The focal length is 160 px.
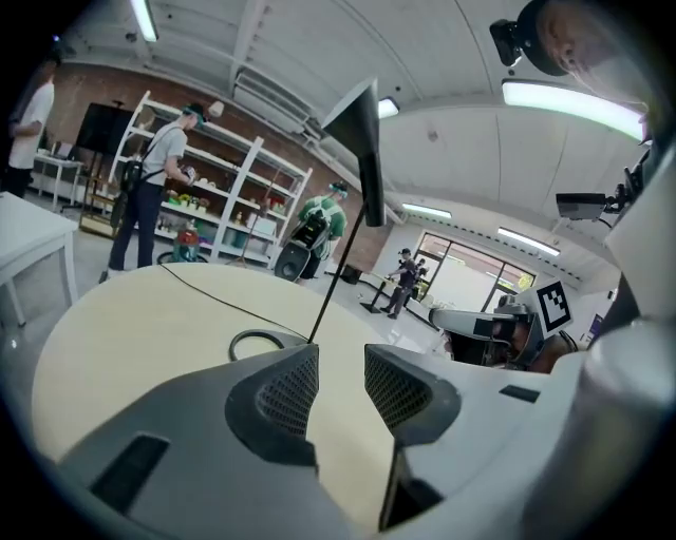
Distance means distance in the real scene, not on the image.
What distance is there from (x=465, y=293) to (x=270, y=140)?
5849 millimetres

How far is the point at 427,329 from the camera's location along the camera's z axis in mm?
3551

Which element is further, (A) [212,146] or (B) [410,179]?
(B) [410,179]

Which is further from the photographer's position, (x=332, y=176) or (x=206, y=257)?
(x=332, y=176)

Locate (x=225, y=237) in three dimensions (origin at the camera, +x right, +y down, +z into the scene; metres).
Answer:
(-1.933, -0.545, 2.347)

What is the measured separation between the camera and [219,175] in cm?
205.3

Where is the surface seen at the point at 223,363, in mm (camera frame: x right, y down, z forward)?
(-232, 188, 250)

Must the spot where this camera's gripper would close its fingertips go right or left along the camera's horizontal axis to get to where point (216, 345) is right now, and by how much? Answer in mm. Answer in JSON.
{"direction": "left", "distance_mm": 277}

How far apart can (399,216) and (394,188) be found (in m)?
1.915

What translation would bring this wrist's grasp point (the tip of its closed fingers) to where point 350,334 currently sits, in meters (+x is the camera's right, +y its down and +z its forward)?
(0.033, 0.199, 0.480)

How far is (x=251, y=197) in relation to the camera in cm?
256.7

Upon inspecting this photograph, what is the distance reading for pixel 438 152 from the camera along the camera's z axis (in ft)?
5.766

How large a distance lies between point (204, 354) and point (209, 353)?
0.011 metres

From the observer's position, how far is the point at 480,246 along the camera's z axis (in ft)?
11.514

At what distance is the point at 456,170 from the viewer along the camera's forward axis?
1.890 m

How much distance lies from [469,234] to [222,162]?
5.556m

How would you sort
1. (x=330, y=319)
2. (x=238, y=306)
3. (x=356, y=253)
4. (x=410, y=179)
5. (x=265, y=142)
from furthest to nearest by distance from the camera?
(x=356, y=253) → (x=410, y=179) → (x=265, y=142) → (x=330, y=319) → (x=238, y=306)

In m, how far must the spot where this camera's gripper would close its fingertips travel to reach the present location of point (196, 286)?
0.550

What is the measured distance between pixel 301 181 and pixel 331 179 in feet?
3.231

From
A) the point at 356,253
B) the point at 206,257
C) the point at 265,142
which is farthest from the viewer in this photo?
the point at 356,253

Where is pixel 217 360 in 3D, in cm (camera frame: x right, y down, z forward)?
(-24.5, 18.1, 24.8)

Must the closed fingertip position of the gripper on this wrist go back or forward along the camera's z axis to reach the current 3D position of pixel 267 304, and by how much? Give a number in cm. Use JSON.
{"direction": "forward", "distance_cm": 42.0}

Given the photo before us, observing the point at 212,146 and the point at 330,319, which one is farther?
the point at 212,146

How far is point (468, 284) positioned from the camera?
373.0 centimetres

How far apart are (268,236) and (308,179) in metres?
1.558

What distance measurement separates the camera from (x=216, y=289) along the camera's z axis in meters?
0.450

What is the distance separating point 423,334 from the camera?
3133mm
